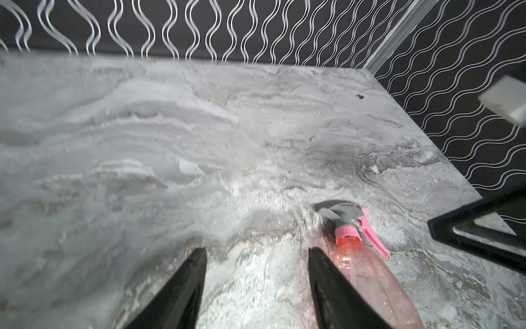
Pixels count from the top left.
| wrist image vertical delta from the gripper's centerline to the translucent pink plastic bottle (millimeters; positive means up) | -134 |
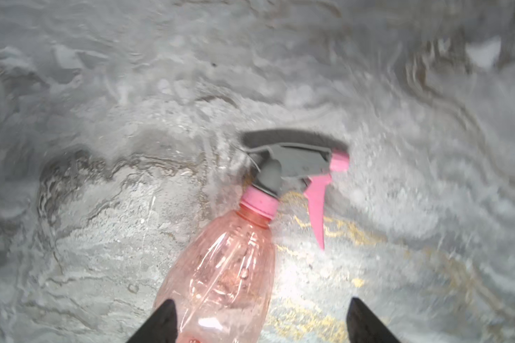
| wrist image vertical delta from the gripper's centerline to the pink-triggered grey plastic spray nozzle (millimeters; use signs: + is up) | 13 |
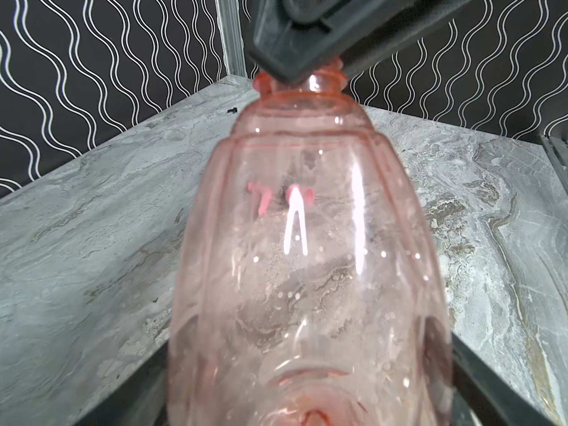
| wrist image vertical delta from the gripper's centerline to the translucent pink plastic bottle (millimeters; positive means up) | 39 |
